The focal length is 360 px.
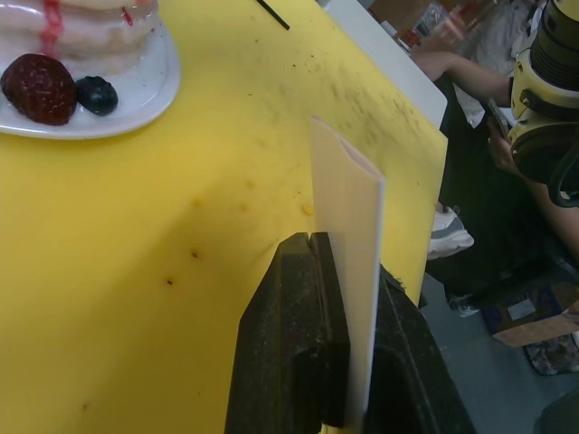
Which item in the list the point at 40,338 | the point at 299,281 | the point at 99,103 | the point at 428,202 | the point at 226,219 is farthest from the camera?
the point at 428,202

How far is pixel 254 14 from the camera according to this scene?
263 millimetres

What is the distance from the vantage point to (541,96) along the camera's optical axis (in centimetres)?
21.7

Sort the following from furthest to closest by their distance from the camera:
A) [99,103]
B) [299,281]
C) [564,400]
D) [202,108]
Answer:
[564,400] → [202,108] → [99,103] → [299,281]

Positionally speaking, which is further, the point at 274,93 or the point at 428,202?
the point at 428,202

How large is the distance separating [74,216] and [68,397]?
5.1cm

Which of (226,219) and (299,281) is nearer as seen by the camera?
(299,281)

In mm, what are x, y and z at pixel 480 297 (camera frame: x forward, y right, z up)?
(943, 502, -210)

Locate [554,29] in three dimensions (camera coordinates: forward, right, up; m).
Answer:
(0.191, 0.141, 0.102)

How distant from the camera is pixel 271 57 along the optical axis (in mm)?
244

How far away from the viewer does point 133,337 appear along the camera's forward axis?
0.102 m

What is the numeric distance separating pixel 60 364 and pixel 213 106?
0.427 feet

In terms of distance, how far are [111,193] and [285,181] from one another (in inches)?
3.39

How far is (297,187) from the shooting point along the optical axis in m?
0.187

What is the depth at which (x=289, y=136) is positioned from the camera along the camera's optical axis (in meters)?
0.206

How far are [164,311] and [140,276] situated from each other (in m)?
0.013

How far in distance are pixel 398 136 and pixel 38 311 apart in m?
0.285

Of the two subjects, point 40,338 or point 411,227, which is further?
point 411,227

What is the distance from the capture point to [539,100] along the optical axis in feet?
0.722

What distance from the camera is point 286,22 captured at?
11.41 inches

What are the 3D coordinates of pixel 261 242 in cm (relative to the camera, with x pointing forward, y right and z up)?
(15.1, -1.2, -1.0)

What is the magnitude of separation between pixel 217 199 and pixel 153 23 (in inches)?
2.84

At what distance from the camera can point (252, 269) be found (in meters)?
0.140
